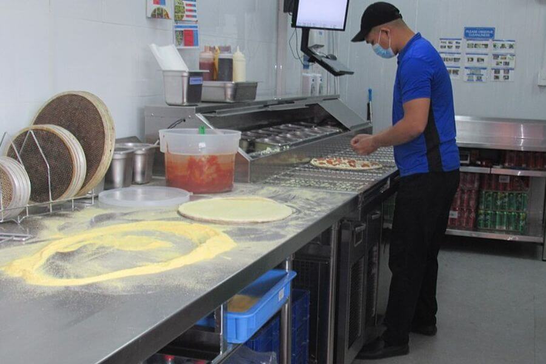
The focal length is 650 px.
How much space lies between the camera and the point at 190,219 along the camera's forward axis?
2.10m

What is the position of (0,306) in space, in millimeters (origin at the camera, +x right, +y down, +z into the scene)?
(-543, 248, 1301)

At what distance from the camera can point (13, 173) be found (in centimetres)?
201

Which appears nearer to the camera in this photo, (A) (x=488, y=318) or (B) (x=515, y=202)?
(A) (x=488, y=318)

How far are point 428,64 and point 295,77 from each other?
235cm

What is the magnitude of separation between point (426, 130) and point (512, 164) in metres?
2.39

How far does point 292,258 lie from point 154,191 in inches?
26.5

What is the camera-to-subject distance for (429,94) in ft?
9.32

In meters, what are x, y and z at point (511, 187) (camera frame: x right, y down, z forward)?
(1.86, 0.04, 5.09)

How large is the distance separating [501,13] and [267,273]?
431 centimetres

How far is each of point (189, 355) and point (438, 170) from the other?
1.69 m

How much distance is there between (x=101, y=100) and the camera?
2.55 meters

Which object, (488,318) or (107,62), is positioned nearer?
(107,62)

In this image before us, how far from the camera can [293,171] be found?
3166mm

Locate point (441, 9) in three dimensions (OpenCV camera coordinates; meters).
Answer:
(1.46, -1.49, 5.65)

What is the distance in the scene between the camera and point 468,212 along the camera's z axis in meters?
5.17

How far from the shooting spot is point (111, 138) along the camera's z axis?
7.53 ft

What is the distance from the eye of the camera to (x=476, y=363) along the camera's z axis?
3201 millimetres

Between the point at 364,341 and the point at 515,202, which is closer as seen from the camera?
the point at 364,341

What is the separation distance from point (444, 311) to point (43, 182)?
2.57 metres

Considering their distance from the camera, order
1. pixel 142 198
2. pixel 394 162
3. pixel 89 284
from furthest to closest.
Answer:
pixel 394 162 → pixel 142 198 → pixel 89 284

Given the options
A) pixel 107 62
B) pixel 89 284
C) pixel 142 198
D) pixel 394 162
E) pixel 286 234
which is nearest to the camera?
pixel 89 284

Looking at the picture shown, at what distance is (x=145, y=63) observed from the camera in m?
3.09
